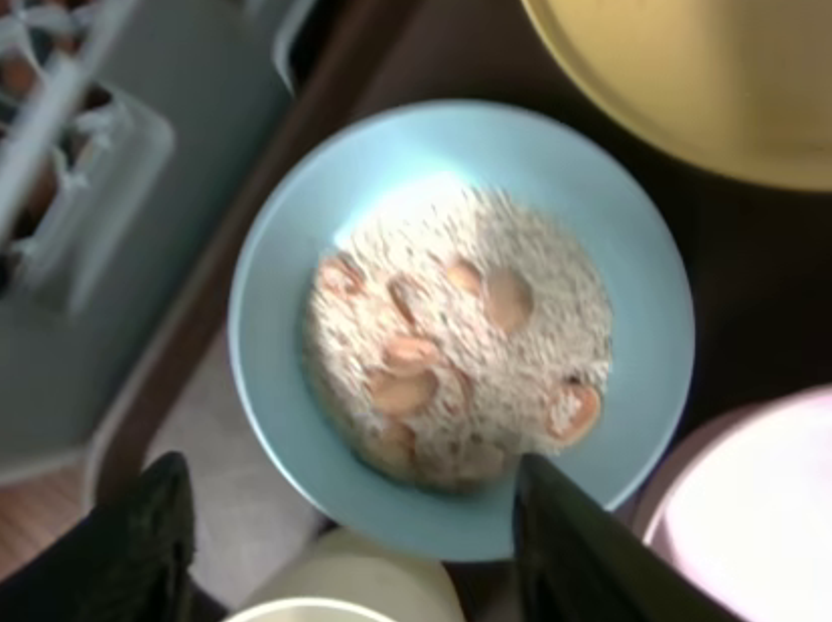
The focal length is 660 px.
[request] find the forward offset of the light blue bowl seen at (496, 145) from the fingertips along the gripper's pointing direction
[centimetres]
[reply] 11.2cm
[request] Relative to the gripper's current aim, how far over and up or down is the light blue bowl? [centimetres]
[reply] 4.2cm right; 2.7cm up
